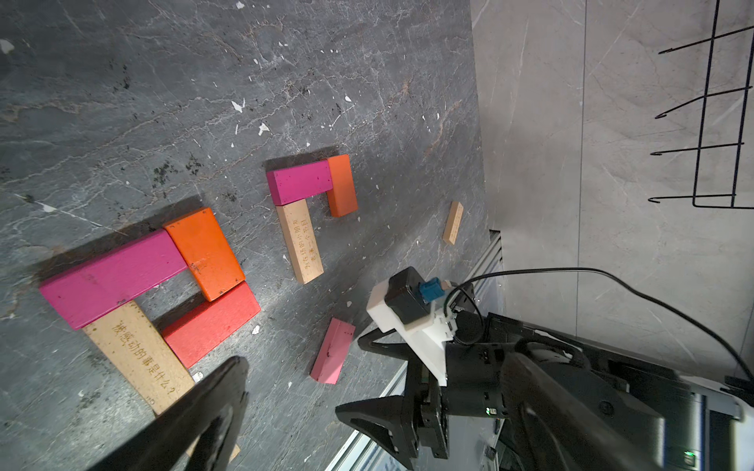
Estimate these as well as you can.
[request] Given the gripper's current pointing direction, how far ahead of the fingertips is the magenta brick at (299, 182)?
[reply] 0.169 m
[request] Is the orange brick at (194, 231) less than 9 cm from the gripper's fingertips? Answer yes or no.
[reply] no
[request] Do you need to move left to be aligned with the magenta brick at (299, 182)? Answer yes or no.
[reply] yes
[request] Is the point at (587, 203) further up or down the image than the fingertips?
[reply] up
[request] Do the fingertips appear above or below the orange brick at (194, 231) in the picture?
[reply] below
